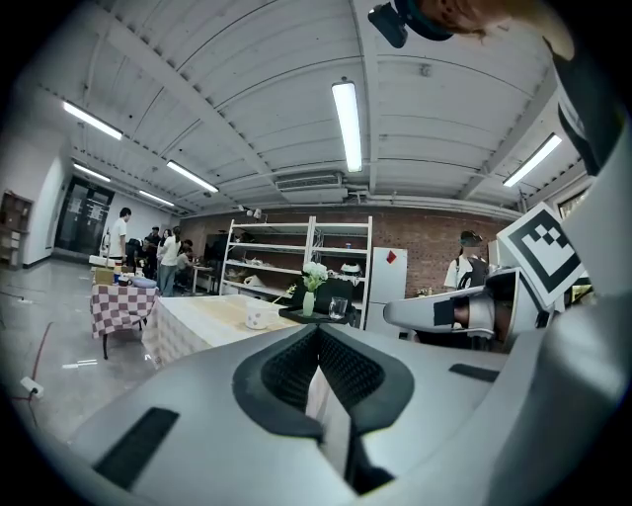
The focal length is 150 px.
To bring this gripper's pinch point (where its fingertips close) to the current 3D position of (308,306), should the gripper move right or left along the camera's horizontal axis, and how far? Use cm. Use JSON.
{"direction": "left", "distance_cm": 4.4}

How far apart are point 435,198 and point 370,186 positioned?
1223 mm

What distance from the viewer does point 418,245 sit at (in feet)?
8.290

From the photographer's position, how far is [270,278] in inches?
127.53

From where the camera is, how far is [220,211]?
4104 millimetres

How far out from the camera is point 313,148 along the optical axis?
2056 millimetres

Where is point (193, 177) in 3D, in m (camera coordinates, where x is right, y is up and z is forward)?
(-2.369, 1.445, 2.226)

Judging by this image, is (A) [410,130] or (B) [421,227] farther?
(B) [421,227]

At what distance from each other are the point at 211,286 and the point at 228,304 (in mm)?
3728

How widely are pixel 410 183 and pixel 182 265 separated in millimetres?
5427

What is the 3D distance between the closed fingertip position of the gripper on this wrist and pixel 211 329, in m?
0.509

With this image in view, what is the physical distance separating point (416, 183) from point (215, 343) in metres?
3.401

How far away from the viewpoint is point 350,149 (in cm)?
154.8

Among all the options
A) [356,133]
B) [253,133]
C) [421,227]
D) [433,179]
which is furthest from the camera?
[421,227]

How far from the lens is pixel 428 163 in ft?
6.035

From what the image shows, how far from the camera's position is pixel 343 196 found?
2.765 meters

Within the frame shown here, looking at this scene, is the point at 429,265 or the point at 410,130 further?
the point at 429,265

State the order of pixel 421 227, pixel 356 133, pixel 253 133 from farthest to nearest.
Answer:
pixel 421 227 → pixel 253 133 → pixel 356 133

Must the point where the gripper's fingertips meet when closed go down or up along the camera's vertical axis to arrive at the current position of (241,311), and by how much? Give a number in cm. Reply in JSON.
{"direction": "down", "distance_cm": 24.4}

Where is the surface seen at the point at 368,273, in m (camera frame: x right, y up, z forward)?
(0.776, -0.312, 2.094)

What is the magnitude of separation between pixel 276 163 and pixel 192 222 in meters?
4.622

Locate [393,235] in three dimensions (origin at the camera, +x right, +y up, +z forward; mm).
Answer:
(1513, 316, 2696)

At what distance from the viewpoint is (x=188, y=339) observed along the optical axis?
14.54 inches

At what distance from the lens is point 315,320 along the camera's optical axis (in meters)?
0.598

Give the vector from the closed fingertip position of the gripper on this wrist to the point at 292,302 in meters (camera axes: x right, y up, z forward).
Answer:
(-0.321, -0.647, 1.863)

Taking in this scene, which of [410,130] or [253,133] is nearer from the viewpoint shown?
[410,130]

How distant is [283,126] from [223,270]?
9.621ft
